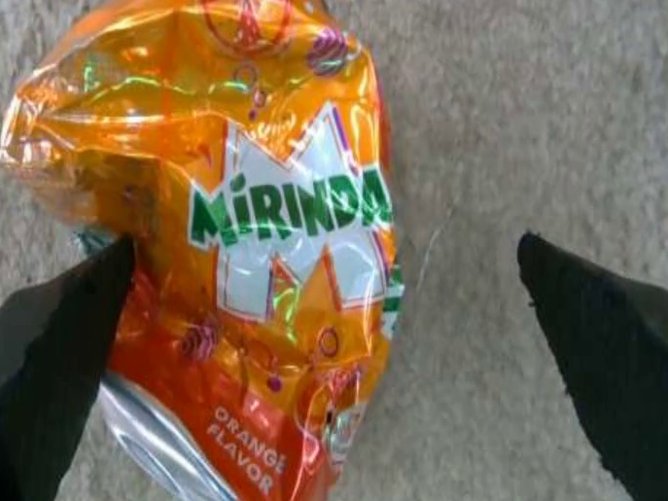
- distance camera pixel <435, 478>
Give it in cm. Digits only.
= 13.8
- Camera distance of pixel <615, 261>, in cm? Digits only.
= 13.3
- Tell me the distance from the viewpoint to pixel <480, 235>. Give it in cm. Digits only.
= 13.5
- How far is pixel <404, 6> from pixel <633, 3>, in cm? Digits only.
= 5.9
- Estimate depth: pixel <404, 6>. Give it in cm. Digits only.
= 13.4
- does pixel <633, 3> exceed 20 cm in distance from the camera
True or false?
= false
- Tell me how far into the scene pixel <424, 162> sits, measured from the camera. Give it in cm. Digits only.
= 13.5
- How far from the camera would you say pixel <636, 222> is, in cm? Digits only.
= 13.2
